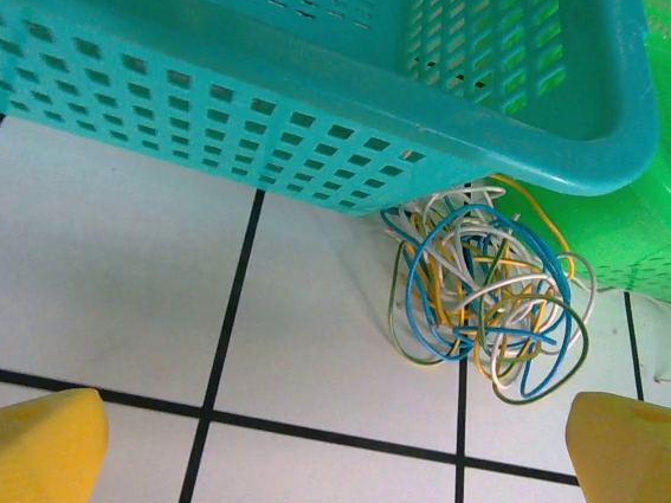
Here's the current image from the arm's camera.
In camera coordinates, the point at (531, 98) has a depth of 5.7 inches.
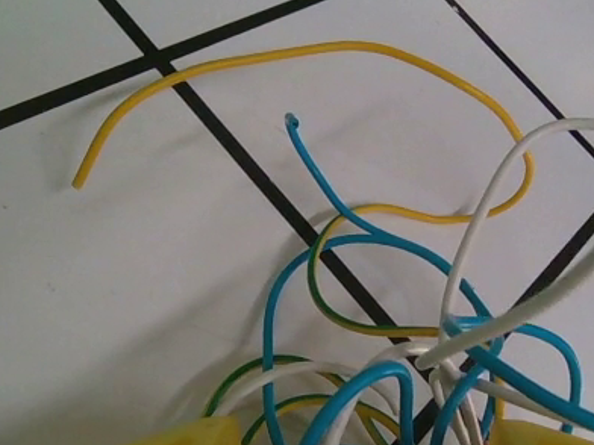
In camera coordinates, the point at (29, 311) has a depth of 4.2 inches.
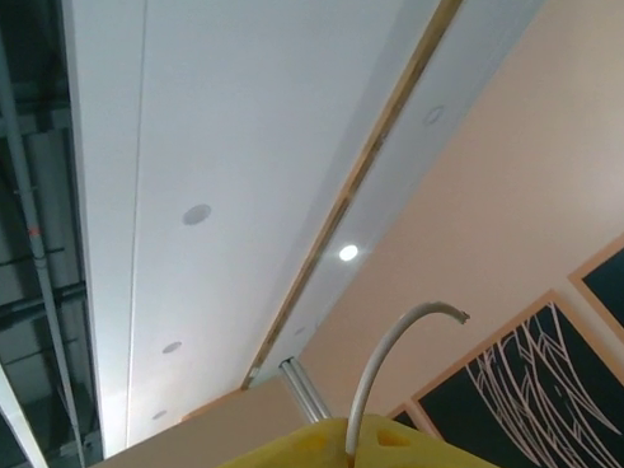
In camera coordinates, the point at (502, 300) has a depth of 22.4 inches.
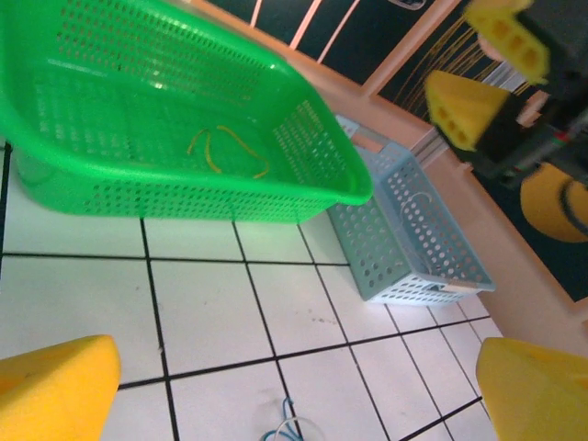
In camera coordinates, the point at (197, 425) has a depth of 9.8 inches.
